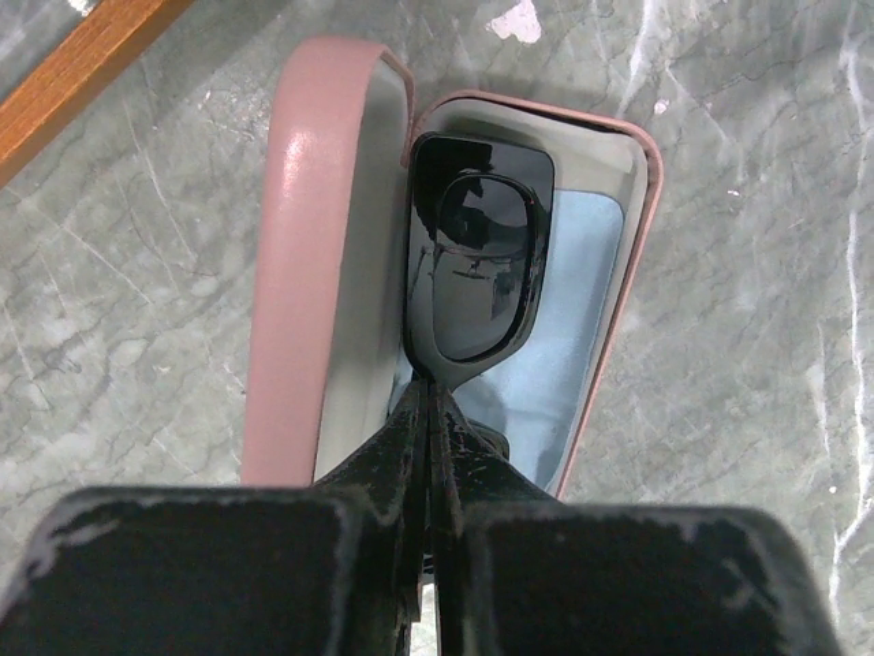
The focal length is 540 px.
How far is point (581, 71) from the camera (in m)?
0.150
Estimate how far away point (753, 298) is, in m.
0.169
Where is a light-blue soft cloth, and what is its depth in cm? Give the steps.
Position in the image: (526, 397)
Endpoints: (507, 436), (586, 193)
Size in pixels = sqrt((586 - 507)^2 + (436 - 193)^2) = 256 px
Real size ≈ 8.3 cm
Depth = focal length * real size / size in pixels = 540 * 8.3 / 256 = 17.5 cm
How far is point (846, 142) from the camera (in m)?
0.152
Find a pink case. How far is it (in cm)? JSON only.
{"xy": [329, 74], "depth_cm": 8.6}
